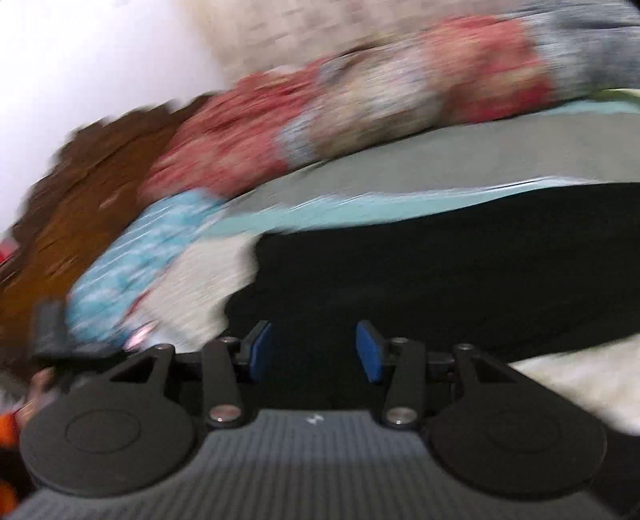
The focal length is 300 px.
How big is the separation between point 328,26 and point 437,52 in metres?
0.75

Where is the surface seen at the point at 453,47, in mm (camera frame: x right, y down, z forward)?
(251, -386, 393)

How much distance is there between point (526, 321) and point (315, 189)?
1.513ft

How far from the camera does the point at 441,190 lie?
392mm

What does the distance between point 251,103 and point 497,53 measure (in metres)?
0.78

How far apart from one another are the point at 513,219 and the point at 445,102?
0.963ft

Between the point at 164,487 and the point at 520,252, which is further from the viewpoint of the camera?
the point at 520,252

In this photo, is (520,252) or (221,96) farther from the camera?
(221,96)

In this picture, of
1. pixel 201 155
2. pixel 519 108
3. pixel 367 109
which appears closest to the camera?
pixel 519 108

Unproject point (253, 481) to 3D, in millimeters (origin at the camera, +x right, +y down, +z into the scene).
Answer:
(-10, 37, 38)

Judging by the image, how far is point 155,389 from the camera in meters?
0.06

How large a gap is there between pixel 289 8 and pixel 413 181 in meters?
1.03

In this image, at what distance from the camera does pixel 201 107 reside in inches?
40.08

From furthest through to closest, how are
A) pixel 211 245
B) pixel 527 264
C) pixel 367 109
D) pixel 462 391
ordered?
pixel 211 245
pixel 367 109
pixel 527 264
pixel 462 391

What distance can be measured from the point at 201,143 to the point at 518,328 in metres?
1.00

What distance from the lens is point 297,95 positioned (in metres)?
0.76

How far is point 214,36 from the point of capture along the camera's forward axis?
1044 mm

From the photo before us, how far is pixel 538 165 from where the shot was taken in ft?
1.02

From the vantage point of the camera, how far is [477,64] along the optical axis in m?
0.38

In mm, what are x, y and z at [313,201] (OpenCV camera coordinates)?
(-4, -109, 547)

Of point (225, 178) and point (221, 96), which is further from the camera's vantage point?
point (221, 96)

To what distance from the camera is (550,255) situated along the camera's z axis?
21.9 cm

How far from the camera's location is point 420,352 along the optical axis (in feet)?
0.28
